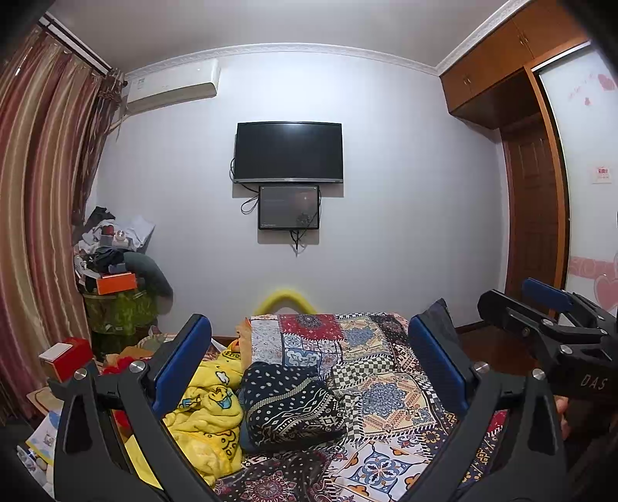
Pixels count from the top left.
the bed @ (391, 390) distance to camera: 0.502 meters
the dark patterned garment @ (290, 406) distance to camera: 0.408 meters
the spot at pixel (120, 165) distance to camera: 1.399 meters
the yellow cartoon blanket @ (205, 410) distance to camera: 0.398 meters
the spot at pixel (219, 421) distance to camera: 0.385 meters
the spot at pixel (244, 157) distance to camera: 1.429 meters
